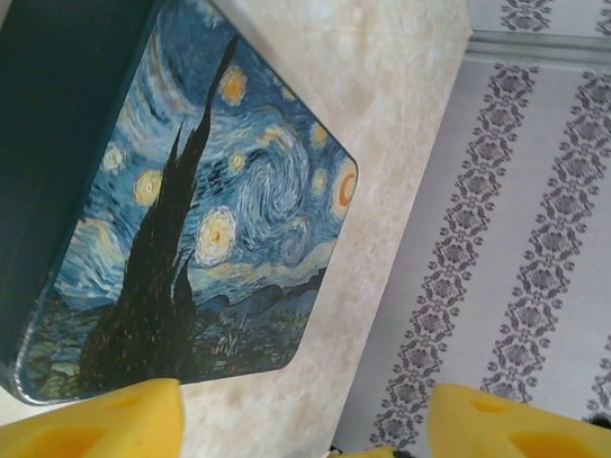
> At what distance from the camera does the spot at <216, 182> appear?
6.3 in.
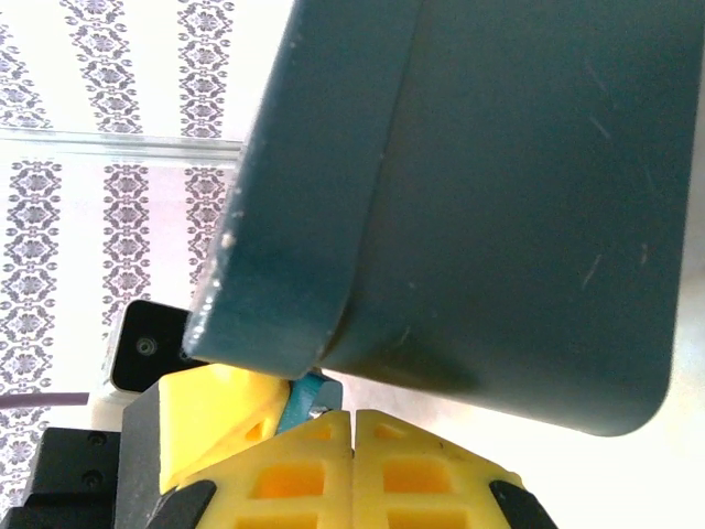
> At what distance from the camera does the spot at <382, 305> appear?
2.4 in.
